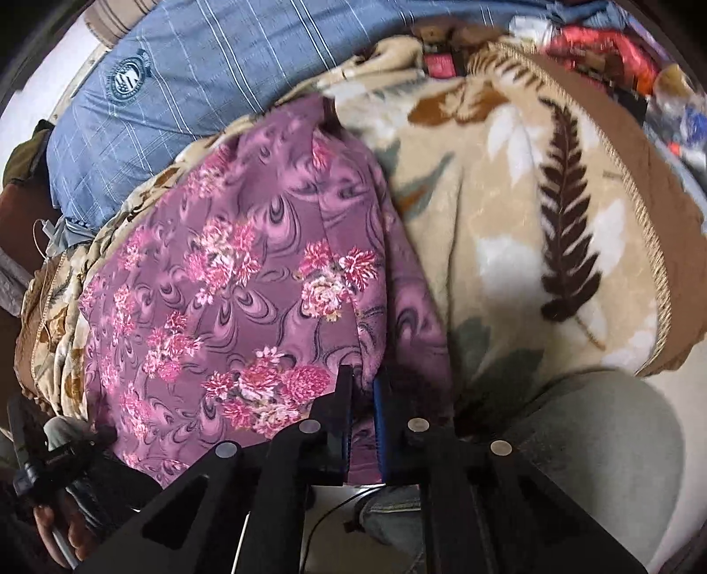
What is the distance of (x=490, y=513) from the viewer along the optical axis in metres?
0.05

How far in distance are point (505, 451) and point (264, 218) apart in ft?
0.56

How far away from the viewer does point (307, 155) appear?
0.485 ft

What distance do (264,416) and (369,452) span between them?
2.41 inches

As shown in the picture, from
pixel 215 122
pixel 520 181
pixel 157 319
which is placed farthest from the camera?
pixel 215 122

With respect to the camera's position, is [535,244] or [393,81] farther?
[393,81]

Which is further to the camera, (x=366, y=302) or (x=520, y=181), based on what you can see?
(x=520, y=181)

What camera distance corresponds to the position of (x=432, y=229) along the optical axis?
0.542 ft

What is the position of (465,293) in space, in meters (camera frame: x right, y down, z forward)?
(0.063, -0.005, 0.152)

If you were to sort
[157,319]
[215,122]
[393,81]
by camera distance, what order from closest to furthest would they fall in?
[157,319] → [393,81] → [215,122]

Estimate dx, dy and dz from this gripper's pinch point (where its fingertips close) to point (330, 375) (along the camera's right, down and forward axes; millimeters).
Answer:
(-15, 0, 1)

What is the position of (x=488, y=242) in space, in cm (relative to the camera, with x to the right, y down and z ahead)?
(8.1, -3.8, 15.2)

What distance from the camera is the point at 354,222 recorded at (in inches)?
5.46

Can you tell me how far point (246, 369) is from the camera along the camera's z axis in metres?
0.15

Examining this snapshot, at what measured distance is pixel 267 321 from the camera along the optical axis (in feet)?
0.49

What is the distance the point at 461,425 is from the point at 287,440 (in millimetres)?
113

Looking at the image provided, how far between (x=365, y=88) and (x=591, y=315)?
371 millimetres

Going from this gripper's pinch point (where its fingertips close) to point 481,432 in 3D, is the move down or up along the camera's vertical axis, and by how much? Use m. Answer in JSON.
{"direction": "down", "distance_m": 0.040}

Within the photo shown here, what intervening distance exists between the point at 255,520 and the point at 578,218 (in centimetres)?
22.0

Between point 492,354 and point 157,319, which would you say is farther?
point 157,319

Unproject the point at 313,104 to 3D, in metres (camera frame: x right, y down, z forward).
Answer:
(-0.033, -0.147, 0.160)

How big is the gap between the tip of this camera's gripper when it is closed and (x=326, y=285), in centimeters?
5.0

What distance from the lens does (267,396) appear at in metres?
0.14

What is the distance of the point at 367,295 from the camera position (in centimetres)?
12.7

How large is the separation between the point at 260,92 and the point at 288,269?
433mm

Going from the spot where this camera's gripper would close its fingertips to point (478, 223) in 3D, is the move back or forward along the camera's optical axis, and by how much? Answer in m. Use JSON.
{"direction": "forward", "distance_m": 0.028}

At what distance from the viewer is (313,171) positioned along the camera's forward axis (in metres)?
0.15
